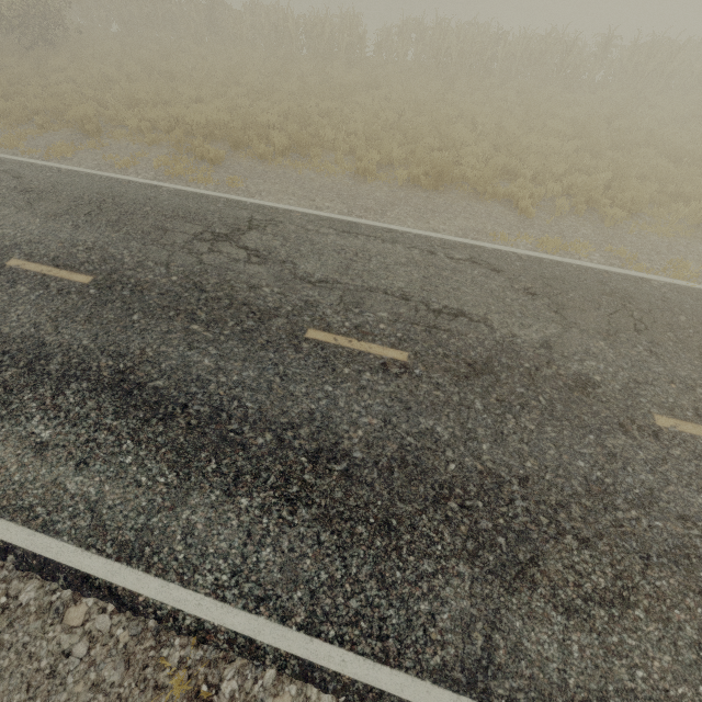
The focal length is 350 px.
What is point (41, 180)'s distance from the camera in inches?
336

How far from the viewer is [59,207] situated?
7730 mm

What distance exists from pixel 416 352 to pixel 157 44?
73.2 ft

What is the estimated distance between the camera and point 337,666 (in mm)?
3268

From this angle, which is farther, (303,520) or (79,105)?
(79,105)

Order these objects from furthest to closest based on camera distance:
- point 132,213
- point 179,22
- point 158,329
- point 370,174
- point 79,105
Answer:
1. point 179,22
2. point 79,105
3. point 370,174
4. point 132,213
5. point 158,329

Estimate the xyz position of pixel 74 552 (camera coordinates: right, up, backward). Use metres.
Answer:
(-2.97, -2.16, -3.77)

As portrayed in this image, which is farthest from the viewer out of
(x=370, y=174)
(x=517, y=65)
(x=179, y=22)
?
(x=179, y=22)

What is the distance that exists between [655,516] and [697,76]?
66.2 ft

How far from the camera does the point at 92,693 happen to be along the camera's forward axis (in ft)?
10.5

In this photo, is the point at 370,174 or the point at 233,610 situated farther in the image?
the point at 370,174

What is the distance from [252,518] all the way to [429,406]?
2629mm

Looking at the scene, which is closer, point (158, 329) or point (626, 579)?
point (626, 579)

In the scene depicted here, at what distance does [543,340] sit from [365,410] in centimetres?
321

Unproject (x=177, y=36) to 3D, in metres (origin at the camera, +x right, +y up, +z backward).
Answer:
(-9.12, 16.49, -18.42)

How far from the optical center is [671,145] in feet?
35.7

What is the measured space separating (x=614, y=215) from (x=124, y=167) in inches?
490

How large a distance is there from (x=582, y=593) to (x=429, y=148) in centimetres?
1109

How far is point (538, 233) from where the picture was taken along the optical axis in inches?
320

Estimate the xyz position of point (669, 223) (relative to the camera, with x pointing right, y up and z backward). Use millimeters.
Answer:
(7638, 3063, -8414)

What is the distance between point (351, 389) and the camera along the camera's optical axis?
5000 millimetres

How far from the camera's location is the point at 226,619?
346 cm

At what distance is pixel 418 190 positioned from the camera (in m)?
9.22
